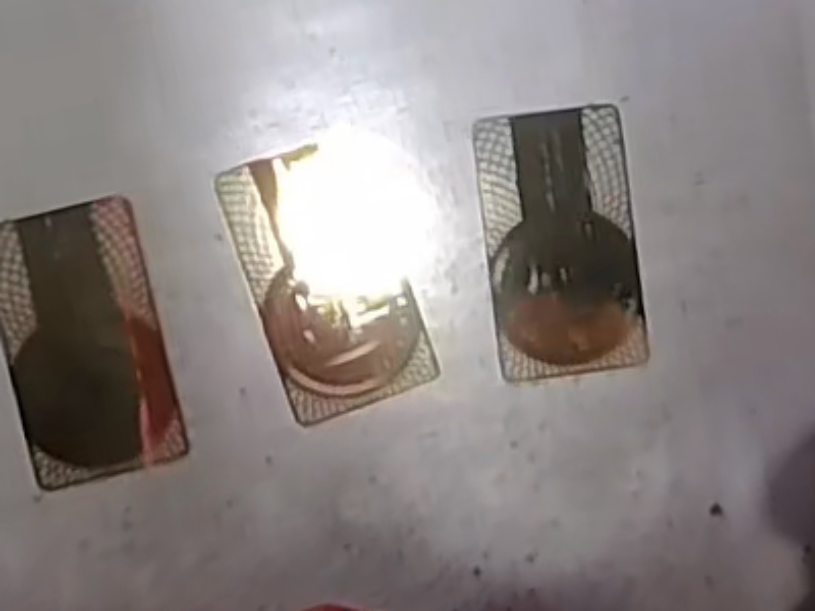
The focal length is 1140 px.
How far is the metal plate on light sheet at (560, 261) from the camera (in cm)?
37.3
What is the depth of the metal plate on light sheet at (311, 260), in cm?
36.9
